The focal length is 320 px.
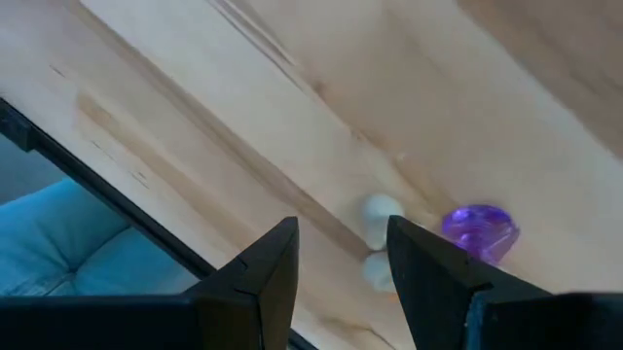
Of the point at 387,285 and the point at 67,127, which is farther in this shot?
the point at 67,127

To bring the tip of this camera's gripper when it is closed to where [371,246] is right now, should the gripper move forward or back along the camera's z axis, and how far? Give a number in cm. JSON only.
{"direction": "forward", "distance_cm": 3.3}

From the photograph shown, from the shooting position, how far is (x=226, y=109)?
0.131 m

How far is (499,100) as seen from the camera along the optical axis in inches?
3.73

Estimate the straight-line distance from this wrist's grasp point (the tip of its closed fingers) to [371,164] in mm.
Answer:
28

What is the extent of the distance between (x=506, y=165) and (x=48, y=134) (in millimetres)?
239

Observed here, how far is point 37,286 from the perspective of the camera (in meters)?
0.491

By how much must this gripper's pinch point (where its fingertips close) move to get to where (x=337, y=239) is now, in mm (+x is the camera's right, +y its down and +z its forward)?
(-1, 12, 39)

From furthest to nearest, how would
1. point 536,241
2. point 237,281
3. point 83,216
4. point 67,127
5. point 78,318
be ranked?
point 83,216 > point 67,127 > point 536,241 > point 237,281 > point 78,318

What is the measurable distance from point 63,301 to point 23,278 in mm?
637

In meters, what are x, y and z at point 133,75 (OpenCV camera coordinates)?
(-0.081, -0.044, 0.139)

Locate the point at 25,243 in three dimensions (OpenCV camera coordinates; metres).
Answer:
(-0.476, 0.112, 0.510)

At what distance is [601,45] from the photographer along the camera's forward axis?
80mm

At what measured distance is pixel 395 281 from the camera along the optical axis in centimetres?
9.7

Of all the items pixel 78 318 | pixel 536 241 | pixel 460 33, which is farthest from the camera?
pixel 536 241

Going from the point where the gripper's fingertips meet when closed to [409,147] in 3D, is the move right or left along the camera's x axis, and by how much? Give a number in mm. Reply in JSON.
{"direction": "right", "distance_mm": 22}

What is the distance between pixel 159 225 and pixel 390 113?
0.158m

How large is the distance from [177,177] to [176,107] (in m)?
0.041

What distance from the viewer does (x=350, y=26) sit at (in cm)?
9.9

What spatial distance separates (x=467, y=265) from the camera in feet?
0.227

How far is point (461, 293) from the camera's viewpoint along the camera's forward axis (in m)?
0.061

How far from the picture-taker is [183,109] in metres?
0.139

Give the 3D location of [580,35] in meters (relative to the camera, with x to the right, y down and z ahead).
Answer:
(0.068, -0.036, 0.081)

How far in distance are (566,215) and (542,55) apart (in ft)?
0.181

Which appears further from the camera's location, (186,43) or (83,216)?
(83,216)

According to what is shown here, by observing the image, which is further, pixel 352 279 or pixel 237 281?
pixel 352 279

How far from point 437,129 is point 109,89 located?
0.485ft
